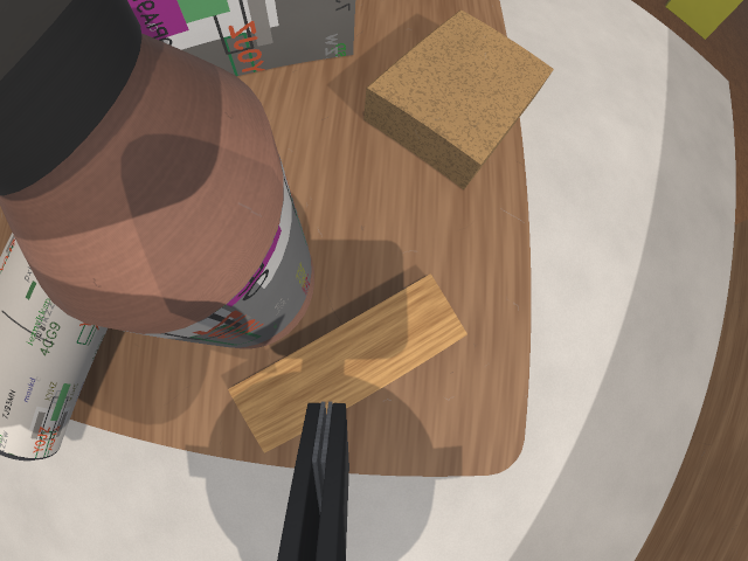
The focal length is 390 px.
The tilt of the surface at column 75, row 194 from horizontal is 61°.
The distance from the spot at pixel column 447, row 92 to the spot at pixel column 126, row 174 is 14 cm.
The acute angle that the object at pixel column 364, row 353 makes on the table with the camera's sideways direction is 31°.
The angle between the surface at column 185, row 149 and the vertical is 29°.
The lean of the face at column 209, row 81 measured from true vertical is 28°.
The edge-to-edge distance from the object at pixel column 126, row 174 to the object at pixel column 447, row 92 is 6 cm.
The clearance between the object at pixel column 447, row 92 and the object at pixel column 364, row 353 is 4 cm.
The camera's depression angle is 78°.
